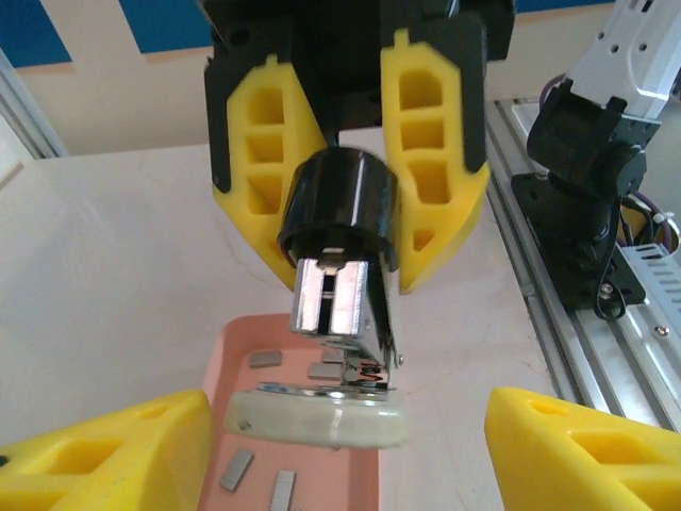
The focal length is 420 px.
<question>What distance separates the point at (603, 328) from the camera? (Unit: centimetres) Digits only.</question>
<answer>35.6</answer>
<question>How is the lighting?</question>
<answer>The scene is brightly and fairly evenly lit.</answer>
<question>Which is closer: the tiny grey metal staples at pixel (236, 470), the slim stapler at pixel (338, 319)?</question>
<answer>slim stapler</answer>
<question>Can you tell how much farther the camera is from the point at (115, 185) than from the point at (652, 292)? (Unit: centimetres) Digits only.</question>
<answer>23.0</answer>
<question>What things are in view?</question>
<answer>Stapler, pink tray, staple strips, yellow gripper fingers, robot arm parts</answer>
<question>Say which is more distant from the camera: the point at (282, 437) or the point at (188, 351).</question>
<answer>point at (188, 351)</answer>
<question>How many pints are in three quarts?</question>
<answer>There are six pints in three quarts.</answer>
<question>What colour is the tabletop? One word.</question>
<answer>White</answer>
